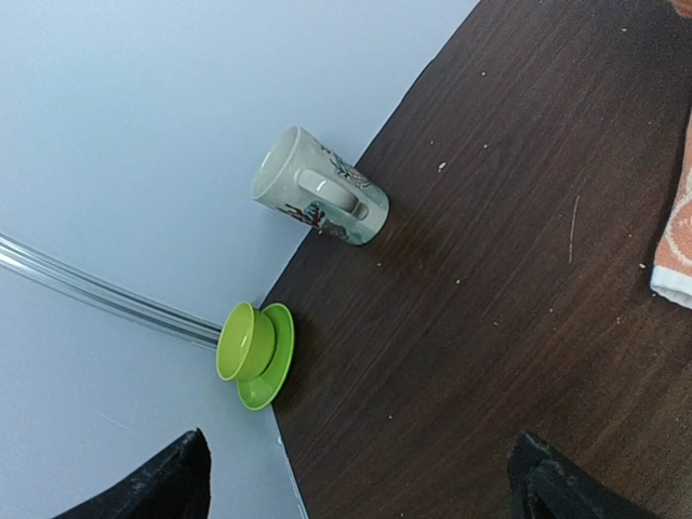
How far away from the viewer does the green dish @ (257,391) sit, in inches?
18.2in
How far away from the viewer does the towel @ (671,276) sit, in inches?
6.0in
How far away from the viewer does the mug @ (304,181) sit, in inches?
12.5in
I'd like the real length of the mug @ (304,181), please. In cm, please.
15.6cm
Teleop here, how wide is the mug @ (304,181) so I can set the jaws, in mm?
77mm
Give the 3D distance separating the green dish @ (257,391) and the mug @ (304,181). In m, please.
0.298m
